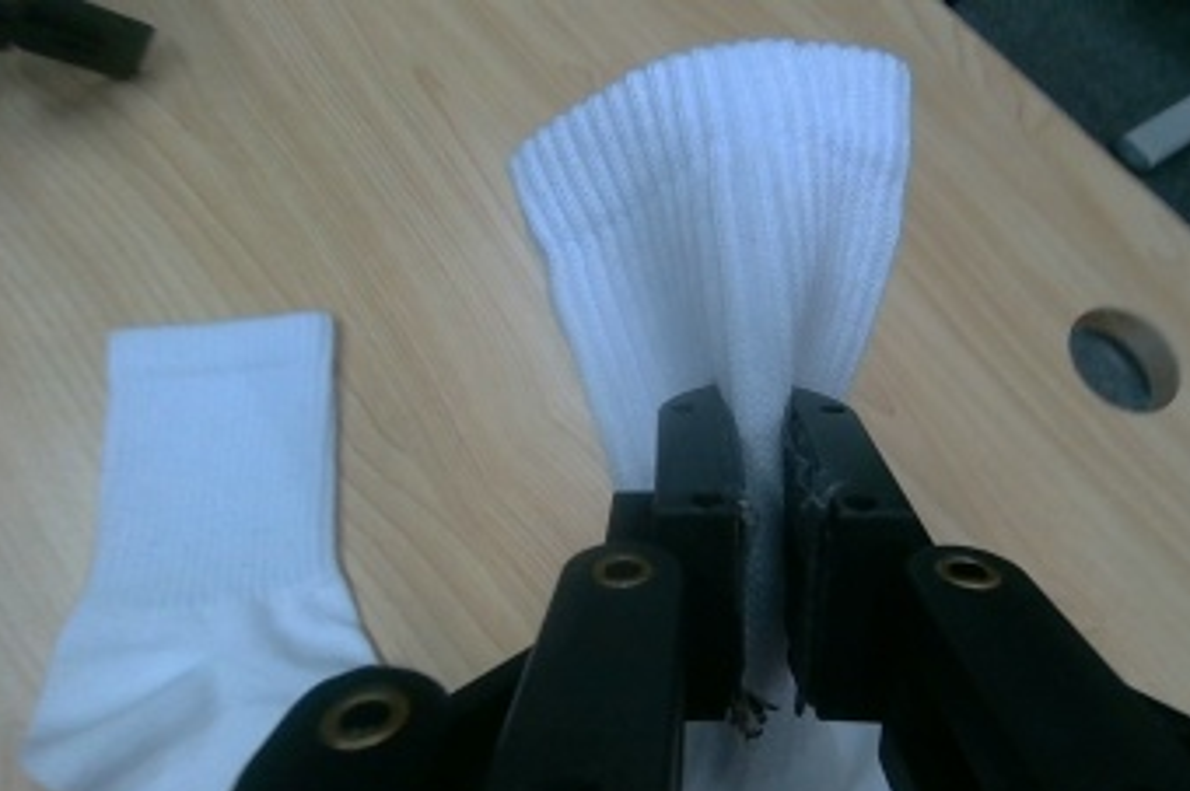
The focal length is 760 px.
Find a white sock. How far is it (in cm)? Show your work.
Position in the image: (215, 624)
Opposite edges: (99, 549), (352, 604)
Apparent span = sqrt((352 - 99)**2 + (604 - 549)**2) = 259 px
True span ~ 7.9 cm
Depth = focal length * true span / apparent span = 760 * 7.9 / 259 = 23.2 cm
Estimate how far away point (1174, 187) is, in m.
1.207
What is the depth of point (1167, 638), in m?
0.273
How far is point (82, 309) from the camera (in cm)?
26.4
